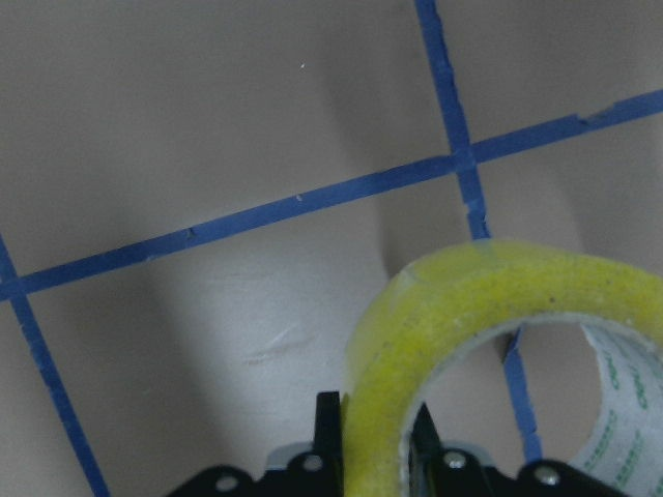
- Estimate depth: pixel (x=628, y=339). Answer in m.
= 0.131
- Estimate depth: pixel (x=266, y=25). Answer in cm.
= 21.7
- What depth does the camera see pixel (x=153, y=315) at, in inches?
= 9.7
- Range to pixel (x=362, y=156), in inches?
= 8.9
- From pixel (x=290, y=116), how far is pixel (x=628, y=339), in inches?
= 6.4
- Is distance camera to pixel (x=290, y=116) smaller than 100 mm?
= No
